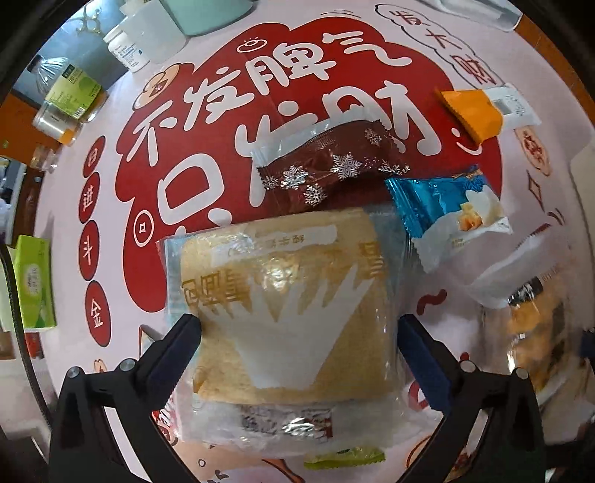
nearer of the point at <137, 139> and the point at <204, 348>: the point at <204, 348>
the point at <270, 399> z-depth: 86 millimetres
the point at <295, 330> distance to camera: 89 millimetres
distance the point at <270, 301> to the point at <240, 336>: 22 millimetres
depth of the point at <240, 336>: 95 millimetres
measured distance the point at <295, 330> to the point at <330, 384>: 28 millimetres
